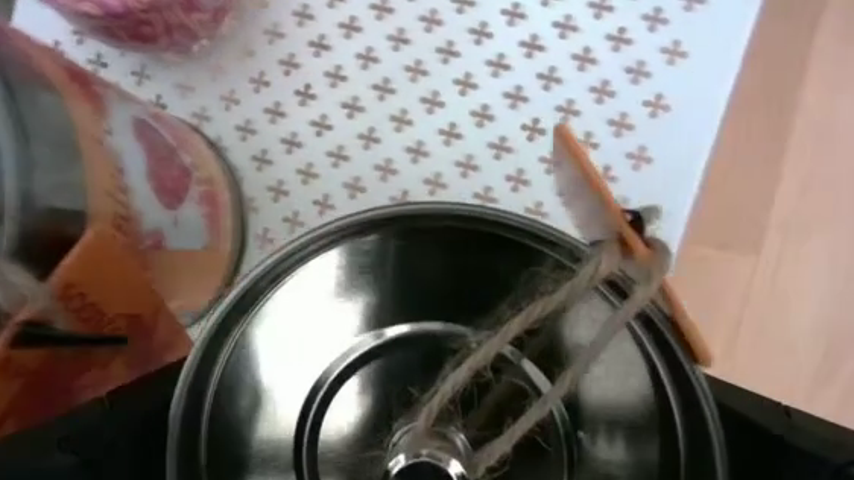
the orange tag at pixel (x=28, y=385) sideways distance from gripper = Left: 6.6 cm.
